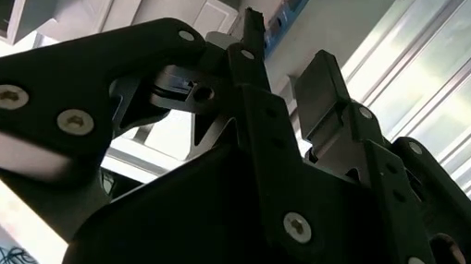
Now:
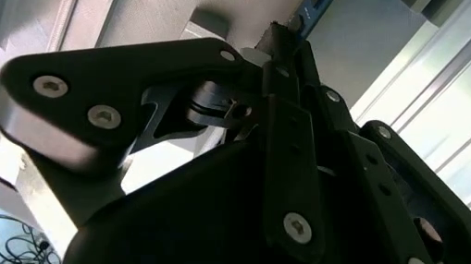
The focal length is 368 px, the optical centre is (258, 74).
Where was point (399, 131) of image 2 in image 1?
[379, 93]
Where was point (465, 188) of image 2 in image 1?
[437, 145]
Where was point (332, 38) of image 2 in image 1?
[323, 12]
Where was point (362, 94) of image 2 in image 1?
[347, 59]
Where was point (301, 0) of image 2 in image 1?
out of view
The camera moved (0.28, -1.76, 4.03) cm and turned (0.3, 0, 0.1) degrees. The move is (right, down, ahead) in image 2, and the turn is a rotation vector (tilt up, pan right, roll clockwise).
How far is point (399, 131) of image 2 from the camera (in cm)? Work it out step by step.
Same point in image 1: (379, 93)
Lens distortion: small
Corrected for the turn = (379, 93) rotated by (-0.3, 0, -0.1) degrees = (379, 95)
Parallax in y = 95 − 131 = -36 px
Pixels from centre = 95 − 74 = 21 px
Depth = (focal length × move down − pixels from centre × move ahead) / parallax = (368 × (-1.76) − 21 × 4.03) / (-36) = (-647.68 − 84.63) / (-36) = -732.31 / (-36) = 20.3 cm
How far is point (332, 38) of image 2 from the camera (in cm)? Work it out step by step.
Same point in image 1: (323, 12)
Lens distortion: small
Corrected for the turn = (323, 12) rotated by (-0.3, 0, -0.1) degrees = (323, 14)
Parallax in y = 14 − 38 = -24 px
Pixels from centre = 14 − 74 = -60 px
Depth = (focal length × move down − pixels from centre × move ahead) / parallax = (368 × (-1.76) − (-60) × 4.03) / (-24) = (-647.68 − (-241.8)) / (-24) = -405.88 / (-24) = 16.9 cm
